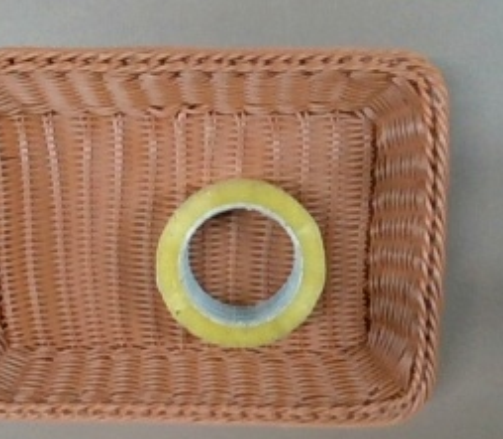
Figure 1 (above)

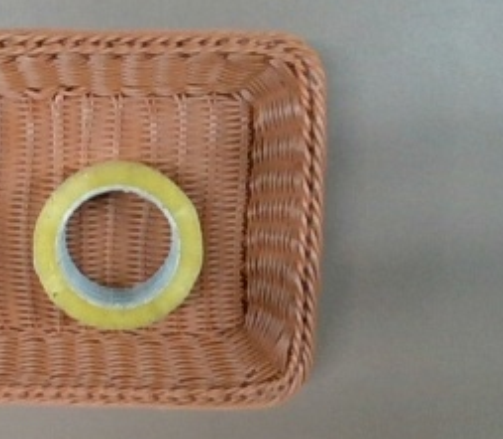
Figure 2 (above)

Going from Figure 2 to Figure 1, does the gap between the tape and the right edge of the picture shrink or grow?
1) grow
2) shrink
2

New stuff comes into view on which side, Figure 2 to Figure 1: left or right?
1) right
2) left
2

